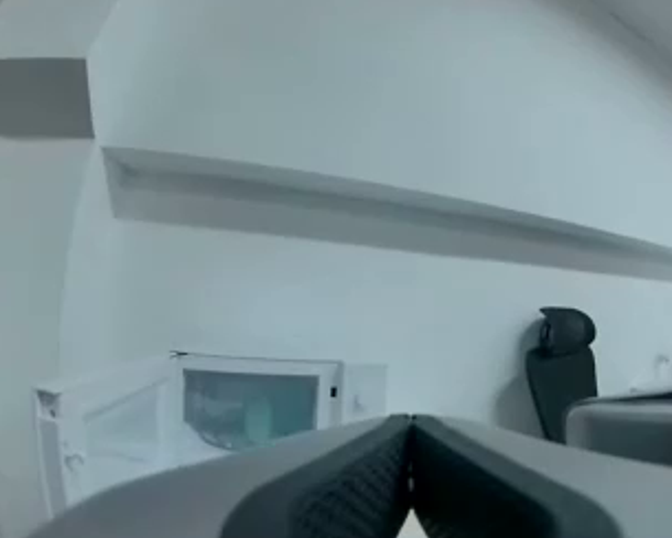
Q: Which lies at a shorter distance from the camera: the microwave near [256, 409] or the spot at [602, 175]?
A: microwave near [256, 409]
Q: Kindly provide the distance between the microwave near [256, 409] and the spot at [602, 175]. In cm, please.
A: 152.5
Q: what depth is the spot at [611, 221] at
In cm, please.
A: 106.6
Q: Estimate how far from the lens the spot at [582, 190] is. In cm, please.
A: 105.2
